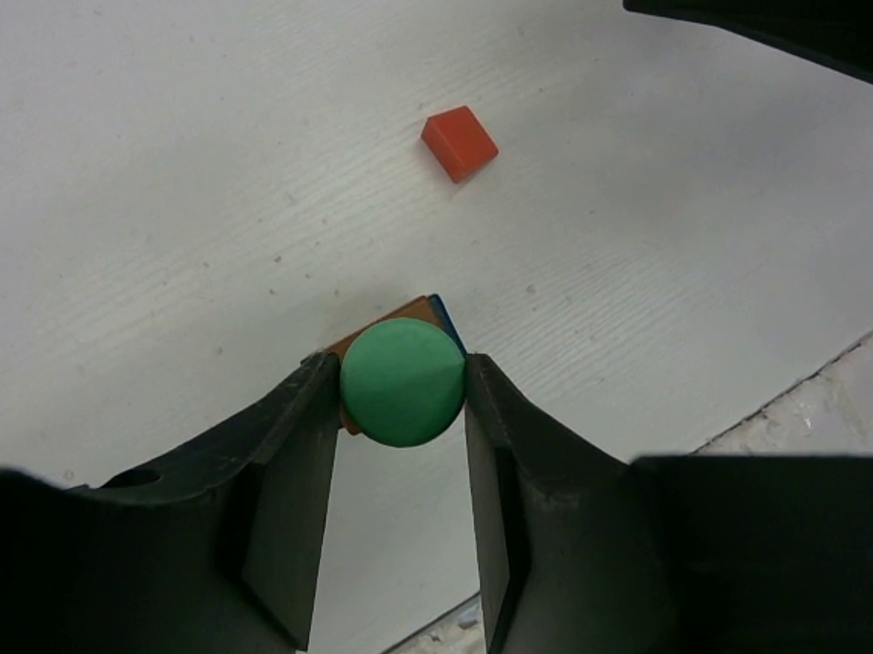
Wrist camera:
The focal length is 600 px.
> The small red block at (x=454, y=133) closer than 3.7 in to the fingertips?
nope
